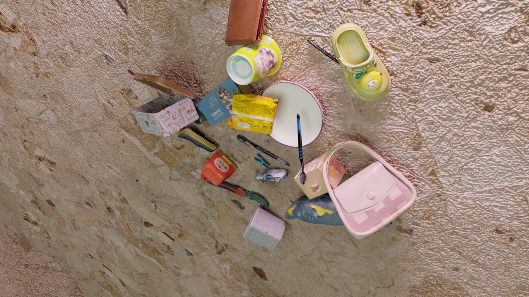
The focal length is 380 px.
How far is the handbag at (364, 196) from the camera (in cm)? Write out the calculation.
Opposite edges: (334, 145), (391, 221)
Real size ≈ 24.0 cm
Apparent size = √((391 − 334)² + (221 − 145)²) = 95 px
Depth = focal length × real size ÷ apparent size = 380 × 24.0 ÷ 95 = 96.0 cm
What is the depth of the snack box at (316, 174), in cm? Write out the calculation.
Opposite edges: (300, 188), (340, 163)
Real size ≈ 13.0 cm
Apparent size = √((340 − 300)² + (188 − 163)²) = 47 px
Depth = focal length × real size ÷ apparent size = 380 × 13.0 ÷ 47 = 105.1 cm
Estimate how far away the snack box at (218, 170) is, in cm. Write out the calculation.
Opposite edges: (225, 155), (203, 181)
Real size ≈ 11.1 cm
Apparent size = √((225 − 203)² + (181 − 155)²) = 34 px
Depth = focal length × real size ÷ apparent size = 380 × 11.1 ÷ 34 = 124.1 cm
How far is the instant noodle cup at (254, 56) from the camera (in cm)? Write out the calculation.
Opposite edges: (229, 76), (279, 48)
Real size ≈ 14.6 cm
Apparent size = √((279 − 229)² + (76 − 48)²) = 57 px
Depth = focal length × real size ÷ apparent size = 380 × 14.6 ÷ 57 = 97.3 cm
